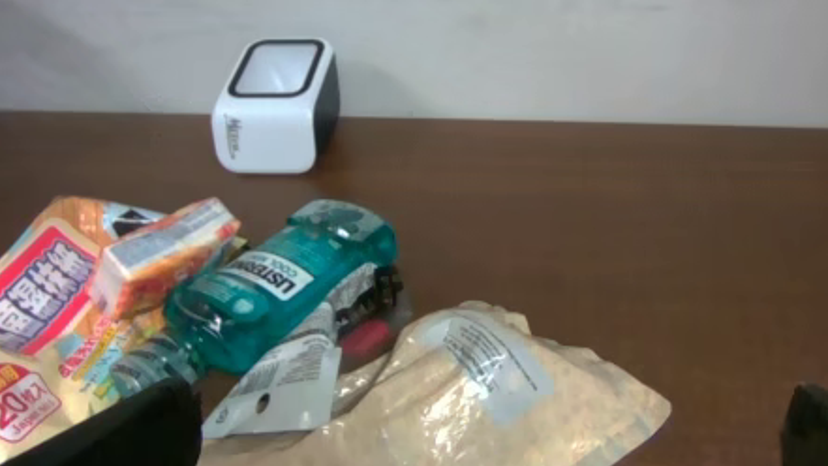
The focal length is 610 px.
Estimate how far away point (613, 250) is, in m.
0.427
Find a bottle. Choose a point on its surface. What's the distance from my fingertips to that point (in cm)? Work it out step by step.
Where the fingertips would meet: at (487, 413), depth ≈ 9.5 cm
Bottle: at (233, 312), depth ≈ 32.2 cm
Forward = object depth - fingertip depth = 32.2 - 9.5 = 22.7 cm
Right of the fingertips ≈ -13.5 cm
Down from the fingertips ≈ 3.1 cm
Total distance = √(forward² + right² + down²) = √(22.7² + (-13.5)² + 3.1²) = 26.6 cm
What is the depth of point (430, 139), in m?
0.596
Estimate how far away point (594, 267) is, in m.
0.412
